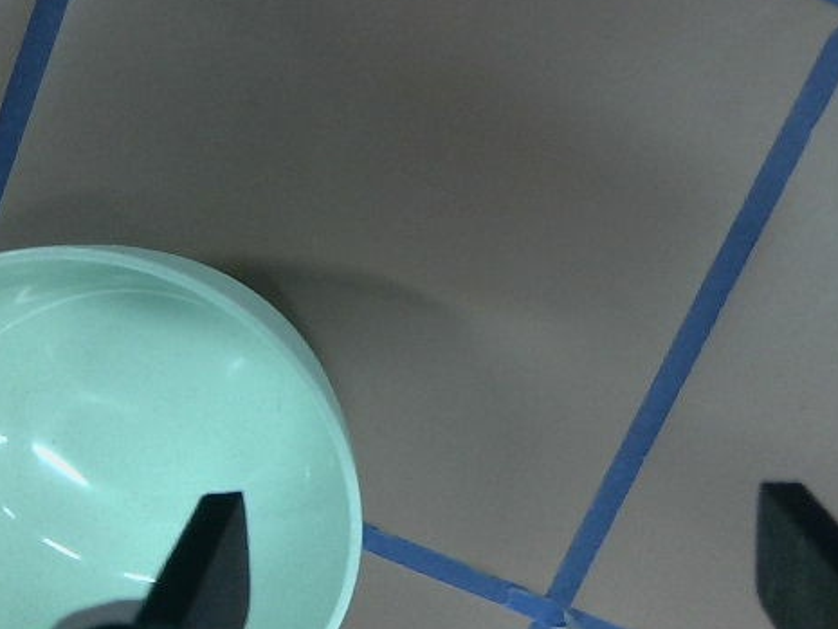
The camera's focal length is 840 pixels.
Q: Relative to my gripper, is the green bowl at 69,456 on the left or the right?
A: left
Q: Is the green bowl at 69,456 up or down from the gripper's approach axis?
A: down
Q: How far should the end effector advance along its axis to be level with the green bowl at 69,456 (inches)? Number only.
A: 4.5
